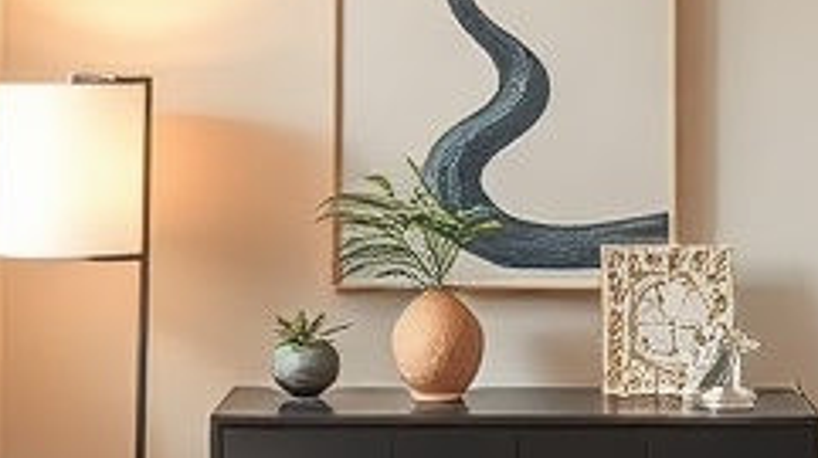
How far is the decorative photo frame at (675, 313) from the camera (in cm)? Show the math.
Opposite edges: (666, 243), (666, 403)
Actual size ≈ 32.5 cm
Size in the image = 403 − 243 = 160 px
Focal length ≈ 2430 px
Depth = focal length × actual size / size in the image = 2430 × 32.5 / 160 = 493.6 cm
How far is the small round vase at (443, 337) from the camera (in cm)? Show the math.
Opposite edges: (437, 286), (437, 404)
Actual size ≈ 23.2 cm
Size in the image = 404 − 286 = 118 px
Depth = focal length × actual size / size in the image = 2430 × 23.2 / 118 = 477.8 cm
